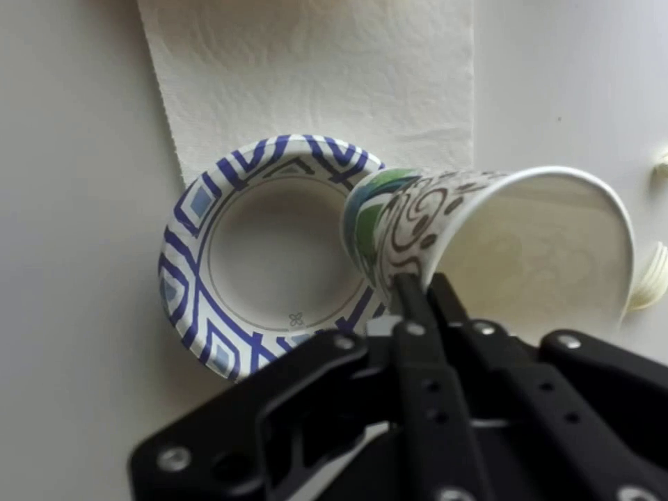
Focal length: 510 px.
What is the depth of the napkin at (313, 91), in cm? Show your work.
Real size: about 18.0 cm
Edge pixels: (161, 91), (471, 91)
Size in pixels = 471 - 161 = 310 px
Distance from the camera = focal length * real size / size in pixels = 510 * 18.0 / 310 = 29.6 cm
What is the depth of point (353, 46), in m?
0.283
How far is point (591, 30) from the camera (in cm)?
32.7
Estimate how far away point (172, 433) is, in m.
0.091
